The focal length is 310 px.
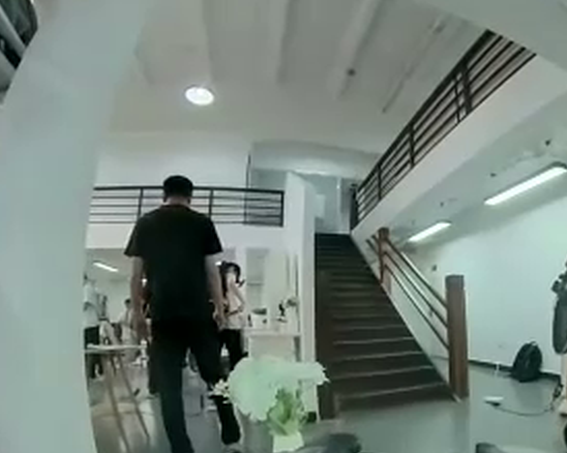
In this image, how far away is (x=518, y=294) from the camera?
3.031m

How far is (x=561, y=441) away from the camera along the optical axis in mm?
1095

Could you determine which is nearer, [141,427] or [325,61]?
[141,427]

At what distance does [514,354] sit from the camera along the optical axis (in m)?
2.925

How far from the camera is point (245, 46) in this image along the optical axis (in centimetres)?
605.5

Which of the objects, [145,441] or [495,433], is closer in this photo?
[495,433]

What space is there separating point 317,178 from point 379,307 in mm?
4413

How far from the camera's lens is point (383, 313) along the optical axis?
393.6 cm

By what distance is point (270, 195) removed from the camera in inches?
291.13

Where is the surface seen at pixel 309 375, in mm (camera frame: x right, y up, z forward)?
(32, -251, 503)

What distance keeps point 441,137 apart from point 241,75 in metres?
4.957

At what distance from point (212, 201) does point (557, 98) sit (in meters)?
6.342

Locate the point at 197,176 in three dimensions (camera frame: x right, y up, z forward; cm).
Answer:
(-186.7, 108.0, 728.9)

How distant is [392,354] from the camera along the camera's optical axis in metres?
3.101

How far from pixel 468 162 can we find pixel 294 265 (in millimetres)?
1996

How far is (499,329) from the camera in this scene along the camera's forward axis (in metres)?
3.268

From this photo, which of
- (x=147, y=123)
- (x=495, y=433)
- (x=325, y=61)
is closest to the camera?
(x=495, y=433)

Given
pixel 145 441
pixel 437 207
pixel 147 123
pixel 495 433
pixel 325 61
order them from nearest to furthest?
1. pixel 495 433
2. pixel 145 441
3. pixel 437 207
4. pixel 325 61
5. pixel 147 123

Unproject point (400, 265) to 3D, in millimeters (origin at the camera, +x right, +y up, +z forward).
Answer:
(1682, -553, 4372)

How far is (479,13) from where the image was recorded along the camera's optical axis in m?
1.277

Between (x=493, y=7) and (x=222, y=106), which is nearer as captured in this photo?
(x=493, y=7)

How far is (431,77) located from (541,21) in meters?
4.658

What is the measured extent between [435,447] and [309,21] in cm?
633.2
